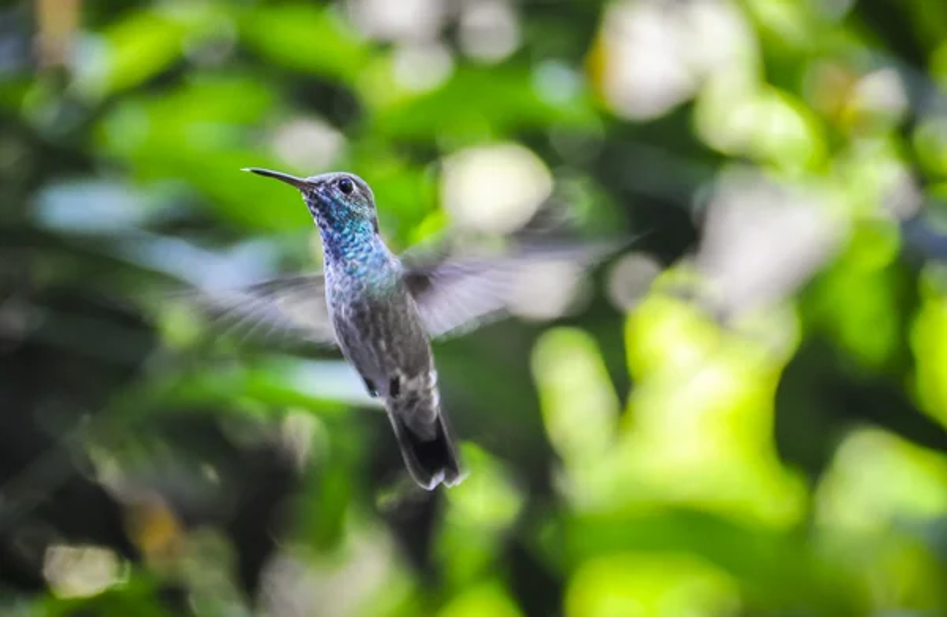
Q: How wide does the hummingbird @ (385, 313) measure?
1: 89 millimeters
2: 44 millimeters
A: 1
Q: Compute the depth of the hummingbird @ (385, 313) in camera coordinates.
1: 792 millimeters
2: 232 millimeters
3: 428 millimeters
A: 3
